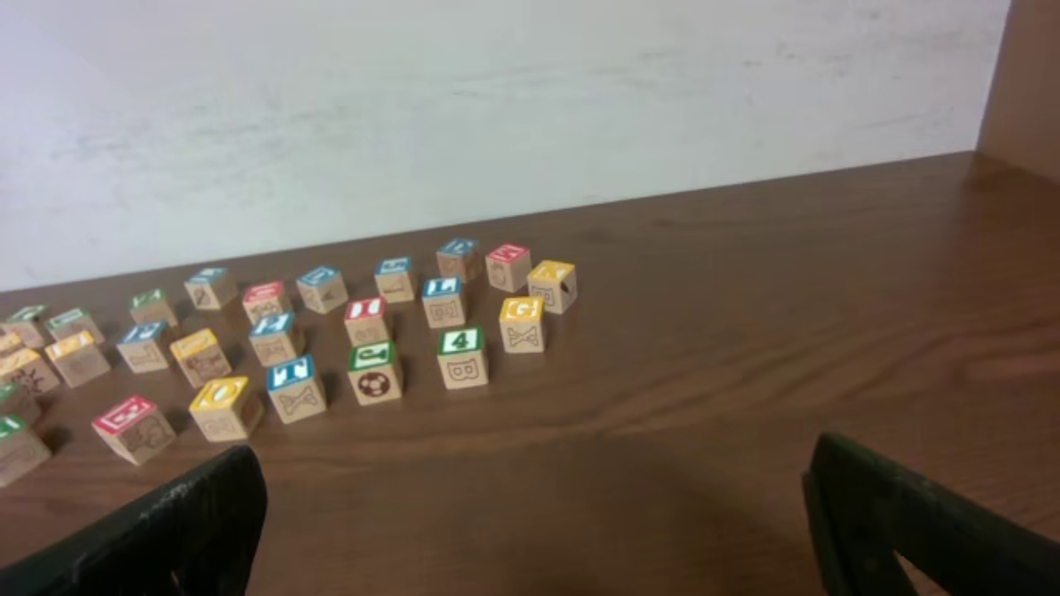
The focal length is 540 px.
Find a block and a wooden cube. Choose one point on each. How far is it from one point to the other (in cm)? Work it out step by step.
Block: pixel (134, 429), depth ≈ 34.0 cm
Wooden cube: pixel (295, 391), depth ≈ 35.6 cm
Difference in the image plane ≈ 9.9 cm
Depth difference = 35.6 − 34.0 = 1.6 cm
Distance = √(difference in the image plane² + depth difference²) = √(9.9² + 1.6²) = 10.0 cm
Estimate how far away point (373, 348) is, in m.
0.377
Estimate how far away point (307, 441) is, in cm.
34.8
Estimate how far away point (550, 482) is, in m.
0.297
